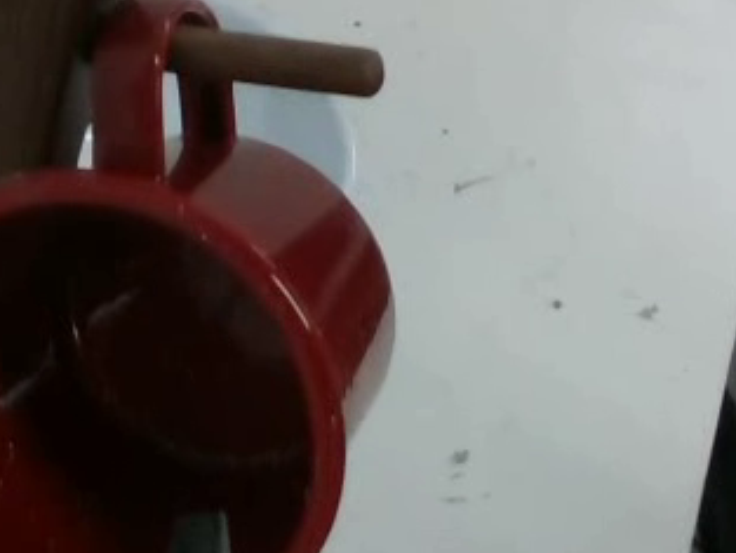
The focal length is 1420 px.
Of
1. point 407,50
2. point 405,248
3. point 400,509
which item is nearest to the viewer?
point 400,509

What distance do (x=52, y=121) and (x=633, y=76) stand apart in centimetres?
50.0

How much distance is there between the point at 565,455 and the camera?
1.984ft

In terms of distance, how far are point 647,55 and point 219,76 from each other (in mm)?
513

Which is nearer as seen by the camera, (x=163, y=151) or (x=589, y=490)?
(x=163, y=151)

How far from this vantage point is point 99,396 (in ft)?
1.15

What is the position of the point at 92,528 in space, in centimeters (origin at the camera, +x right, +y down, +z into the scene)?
(-6.4, 5.8, 32.4)

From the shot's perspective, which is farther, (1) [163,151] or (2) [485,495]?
(2) [485,495]

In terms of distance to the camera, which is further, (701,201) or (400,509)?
(701,201)

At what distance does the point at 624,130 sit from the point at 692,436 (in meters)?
0.17

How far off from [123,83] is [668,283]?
44.8 centimetres

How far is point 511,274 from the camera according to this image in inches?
25.52

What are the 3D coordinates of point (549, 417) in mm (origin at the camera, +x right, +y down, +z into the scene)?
(78, 61, 612)

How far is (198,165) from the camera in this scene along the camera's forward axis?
11.28 inches

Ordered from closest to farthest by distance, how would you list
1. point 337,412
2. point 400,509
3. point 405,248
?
1. point 337,412
2. point 400,509
3. point 405,248

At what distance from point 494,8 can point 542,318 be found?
18.2cm

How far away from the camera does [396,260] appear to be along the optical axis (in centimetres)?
62.9

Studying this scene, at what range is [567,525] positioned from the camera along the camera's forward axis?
586 mm

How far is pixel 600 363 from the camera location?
0.64 meters

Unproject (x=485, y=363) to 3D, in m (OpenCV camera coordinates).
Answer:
(0.051, 0.038, 0.616)

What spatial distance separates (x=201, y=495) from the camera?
0.34 metres

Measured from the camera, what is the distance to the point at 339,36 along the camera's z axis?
0.69 m

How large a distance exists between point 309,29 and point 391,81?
0.05 metres
